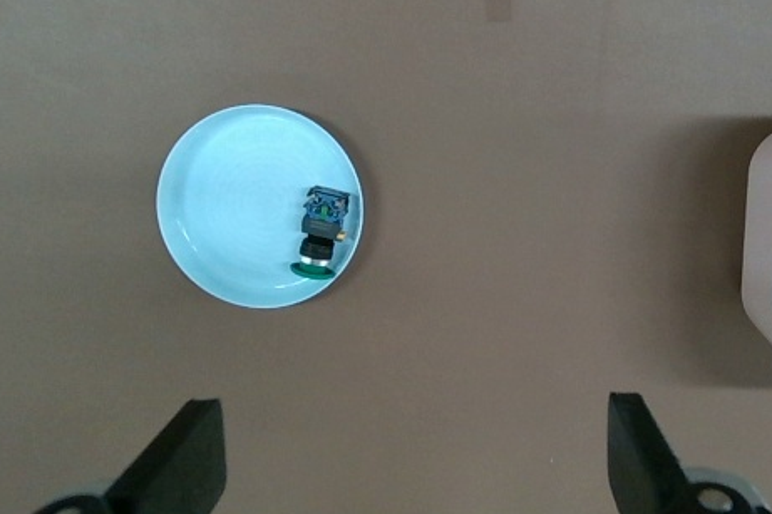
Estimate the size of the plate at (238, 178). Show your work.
Actual size ≈ 18.3 cm
Edges: (158, 206), (362, 206)
Apparent size = 362 − 158 = 204 px
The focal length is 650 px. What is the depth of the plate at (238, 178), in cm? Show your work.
Distance = focal length × actual size ÷ apparent size = 650 × 18.3 ÷ 204 = 58.3 cm
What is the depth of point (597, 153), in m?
0.58
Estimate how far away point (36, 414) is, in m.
0.62
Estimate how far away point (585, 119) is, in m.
0.58
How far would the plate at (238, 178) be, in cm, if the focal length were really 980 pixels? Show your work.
Distance = focal length × actual size ÷ apparent size = 980 × 18.3 ÷ 204 = 87.9 cm
